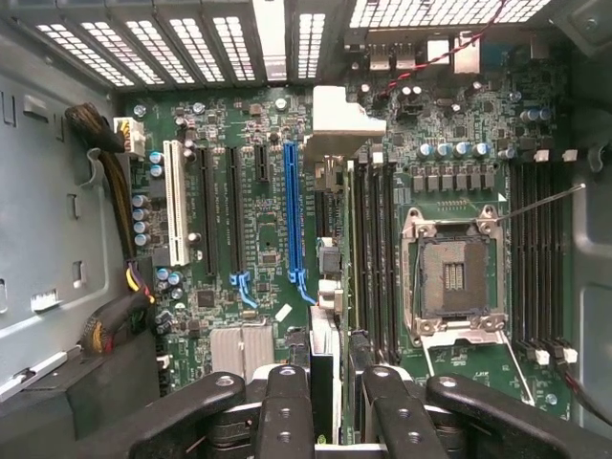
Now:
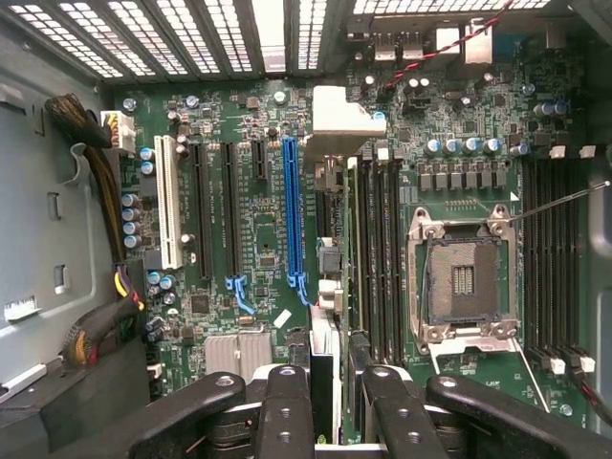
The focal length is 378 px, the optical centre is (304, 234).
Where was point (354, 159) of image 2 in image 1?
[351, 162]
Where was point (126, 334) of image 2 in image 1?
[137, 326]
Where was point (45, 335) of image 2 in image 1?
[65, 325]
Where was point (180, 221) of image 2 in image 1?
[187, 220]
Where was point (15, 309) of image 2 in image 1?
[40, 300]
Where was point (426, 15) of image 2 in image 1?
[417, 29]
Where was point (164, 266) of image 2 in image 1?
[173, 263]
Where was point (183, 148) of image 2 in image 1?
[190, 152]
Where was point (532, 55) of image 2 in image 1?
[518, 65]
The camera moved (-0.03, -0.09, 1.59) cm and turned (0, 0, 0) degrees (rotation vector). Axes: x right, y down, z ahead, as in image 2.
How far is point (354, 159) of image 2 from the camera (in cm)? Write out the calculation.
Match in image 1: (351, 162)
Lens distortion: small
With the camera's turn undone = (351, 162) rotated by (0, 0, 0) degrees = (351, 162)
Parallax in x = 351 − 354 = -3 px, too small to triangulate
Depth ≈ 23.5 cm
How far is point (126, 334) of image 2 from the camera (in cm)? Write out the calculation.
Match in image 1: (137, 326)
Lens distortion: small
With the camera's turn undone = (137, 326) rotated by (0, 0, 0) degrees = (137, 326)
Parallax in x = 137 − 126 = 11 px
Pixels from centre = 137 − 304 = -167 px
Depth = (focal length × move right − pixels from centre × move ahead) ÷ parallax = (378 × (-0.03) − (-167) × 1.59) ÷ 11 = (-11.34 − (-265.53)) ÷ 11 = 254.19 ÷ 11 = 23.1 cm
